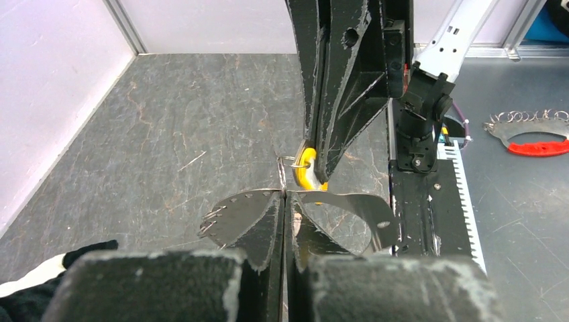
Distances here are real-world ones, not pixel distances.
Prompt: How far is it from pixel 121,96 over to pixel 377,50? A rough figure will do.
Response: 0.76 m

Prompt: How far is it from pixel 130,67 over to pixel 461,83? A rough figure will do.
Response: 0.86 m

Prompt: How far is it from pixel 148,20 over to pixel 355,164? A rough figure will do.
Response: 0.71 m

Prompt: Going by depth from the camera, is pixel 148,20 the nearer one relative to pixel 461,83?
Response: no

Prompt: I need to know: is pixel 130,67 nearer the camera than pixel 551,23 is?
Response: no

Prompt: Find the depth of pixel 355,164. A rough figure will do.
Response: 0.55 m

